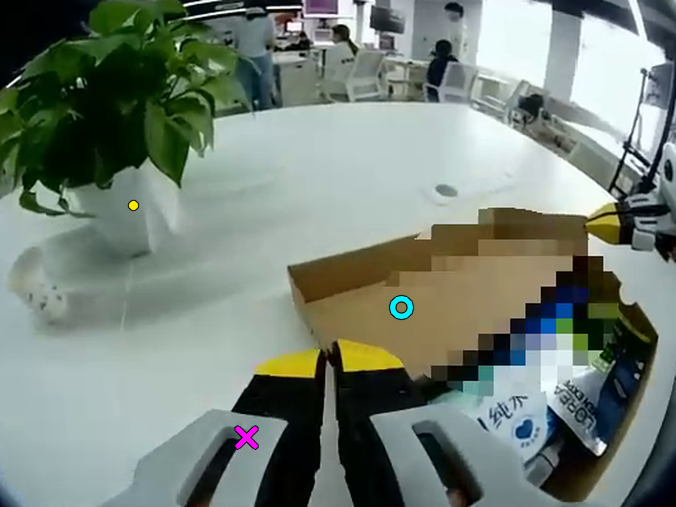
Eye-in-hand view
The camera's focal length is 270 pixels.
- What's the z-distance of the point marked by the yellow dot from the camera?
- Approximately 9.6 inches
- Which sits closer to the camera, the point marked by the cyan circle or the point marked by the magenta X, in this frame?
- The point marked by the magenta X
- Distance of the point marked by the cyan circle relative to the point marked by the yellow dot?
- Approximately 12.1 inches
